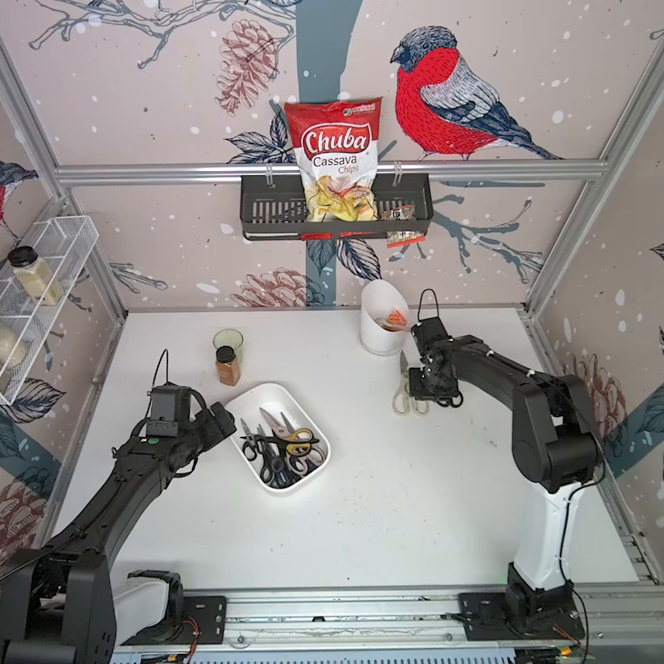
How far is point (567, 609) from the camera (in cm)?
68.4
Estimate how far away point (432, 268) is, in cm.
120.2
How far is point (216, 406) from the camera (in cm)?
81.8
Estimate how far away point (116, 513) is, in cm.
49.8
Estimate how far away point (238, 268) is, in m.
1.193
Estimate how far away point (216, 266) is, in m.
1.188
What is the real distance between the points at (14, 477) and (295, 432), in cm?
56.1
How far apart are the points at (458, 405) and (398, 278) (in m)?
0.394
